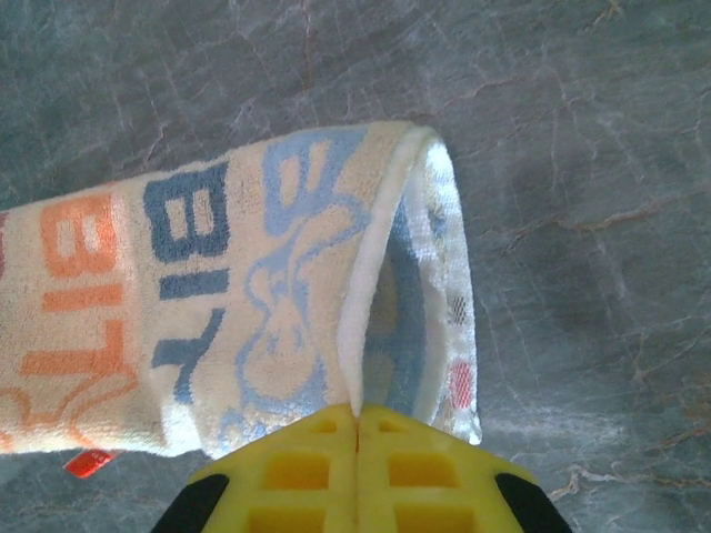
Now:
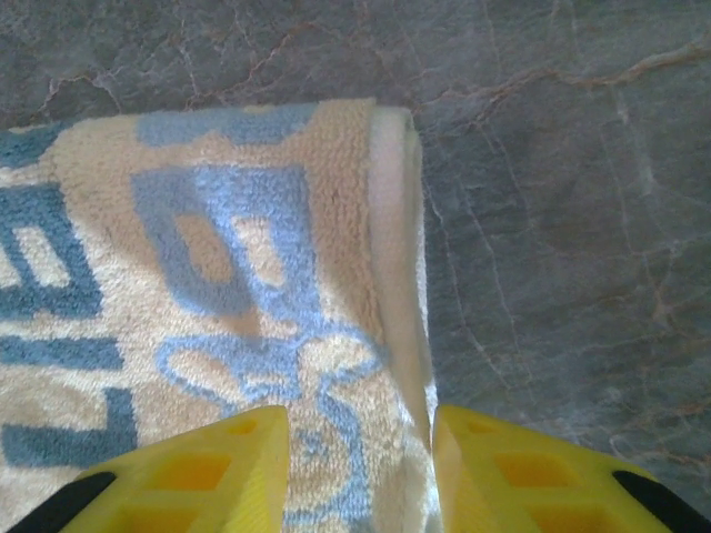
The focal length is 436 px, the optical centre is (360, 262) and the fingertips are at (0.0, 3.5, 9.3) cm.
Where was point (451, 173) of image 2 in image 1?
[492, 281]
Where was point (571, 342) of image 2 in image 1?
[578, 394]
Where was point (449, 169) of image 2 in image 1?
[491, 278]
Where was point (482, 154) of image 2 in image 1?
[512, 270]
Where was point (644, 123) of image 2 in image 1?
[616, 253]
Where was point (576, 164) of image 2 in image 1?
[573, 277]
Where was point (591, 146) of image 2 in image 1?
[582, 266]
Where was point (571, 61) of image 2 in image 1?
[566, 215]
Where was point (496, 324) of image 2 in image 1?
[525, 380]
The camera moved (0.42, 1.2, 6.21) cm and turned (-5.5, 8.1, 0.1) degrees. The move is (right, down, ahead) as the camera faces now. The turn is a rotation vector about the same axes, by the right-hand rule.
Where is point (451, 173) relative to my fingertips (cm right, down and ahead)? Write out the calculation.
Match in image 1: (492, 281)
Lens distortion: small
Corrected for the turn = (492, 281) rotated by (5.5, -8.1, -0.1) degrees = (427, 239)
Disparity in y = 239 - 173 = 66 px
Pixels from centre = 239 - 262 = -23 px
Depth = (focal length * move down - pixels from centre * move ahead) / disparity = (436 * 1.2 - (-23) * 6.21) / 66 = (523.2 - (-142.83)) / 66 = 666.03 / 66 = 10.1 cm
Right of the camera = (x - centre x) * depth / focal length = (451 - 360) * 10.1 / 436 = 2.1 cm
Down from the camera = (y - centre y) * depth / focal length = (173 - 262) * 10.1 / 436 = -2.1 cm
From the fingertips = (right, down, depth) - fingertips = (2.1, -2.1, 10.1) - (0.0, 3.5, 9.3) = (2.1, -5.6, 0.8) cm
If I closed now, would that point be between the fingertips? no
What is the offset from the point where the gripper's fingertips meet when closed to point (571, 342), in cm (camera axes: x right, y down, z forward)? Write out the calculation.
Match in image 1: (578, 394)
Lens distortion: small
Corrected for the turn = (578, 394) rotated by (5.5, -8.1, -0.1) degrees = (502, 343)
Disparity in x = 502 - 571 = -69 px
Pixels from centre = 502 - 360 = 142 px
Depth = (focal length * move right - pixels from centre * move ahead) / disparity = (436 * 0.42 - 142 * 6.21) / (-69) = (183.12 - 881.82) / (-69) = -698.7 / (-69) = 10.1 cm
Right of the camera = (x - centre x) * depth / focal length = (571 - 360) * 10.1 / 436 = 4.9 cm
Down from the camera = (y - centre y) * depth / focal length = (342 - 262) * 10.1 / 436 = 1.9 cm
From the fingertips = (right, down, depth) - fingertips = (4.9, 1.9, 10.1) - (0.0, 3.5, 9.3) = (4.9, -1.6, 0.8) cm
If I closed now, would that point be between the fingertips? maybe
